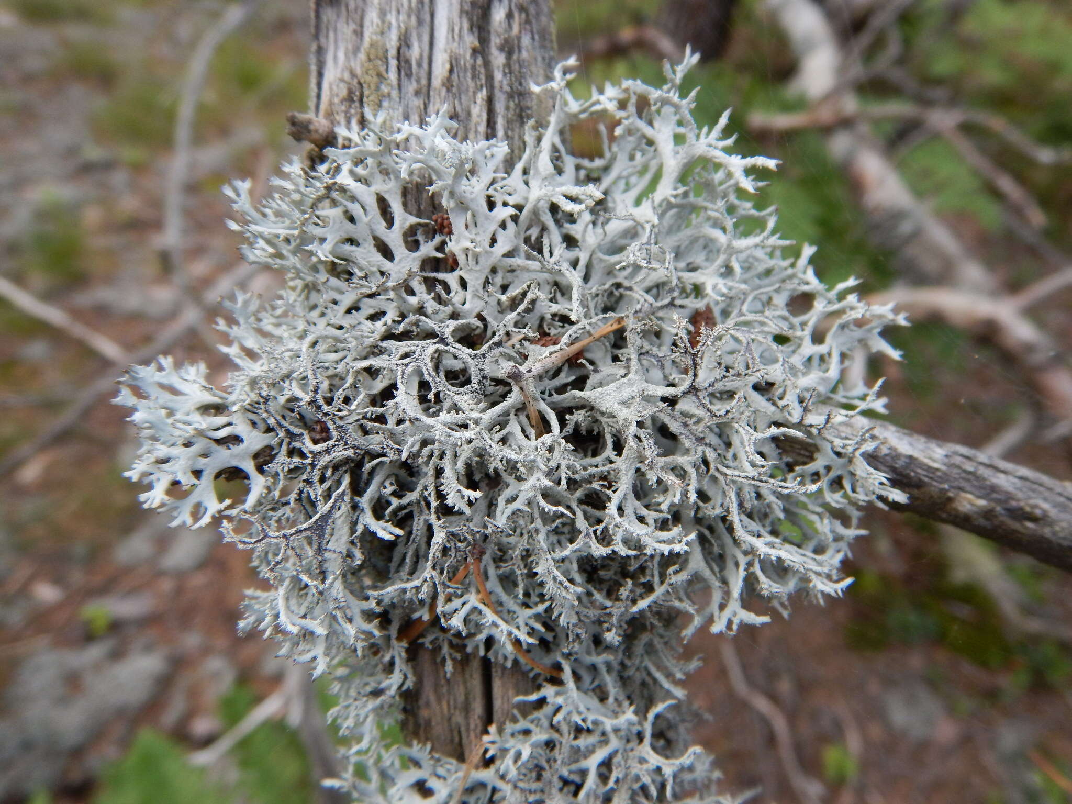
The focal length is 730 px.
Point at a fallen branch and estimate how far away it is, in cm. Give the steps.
Position in the image: (996, 177)
Edge pixels: (944, 126), (1045, 224)
Size in pixels = √((1045 - 944)² + (224 - 126)²) = 141 px
Actual size ≈ 9.0 cm
Distance from the camera = focal length × actual size / size in pixels = 730 × 9.0 / 141 = 46.6 cm
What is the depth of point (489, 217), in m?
0.19
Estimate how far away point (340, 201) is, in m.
0.20
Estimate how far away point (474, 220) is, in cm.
19.5
